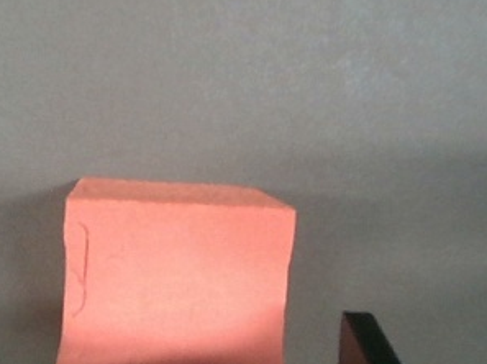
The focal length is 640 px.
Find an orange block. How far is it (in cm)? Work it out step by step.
Pixel: (176, 268)
Edge pixels: (64, 314), (283, 326)
Apparent size = √((283 − 64)² + (326 − 314)²) = 219 px
Real size ≈ 5.3 cm
Distance = focal length × real size ÷ apparent size = 640 × 5.3 ÷ 219 = 15.5 cm
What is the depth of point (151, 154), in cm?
21.1
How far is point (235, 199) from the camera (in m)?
0.17
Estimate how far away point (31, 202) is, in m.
0.21
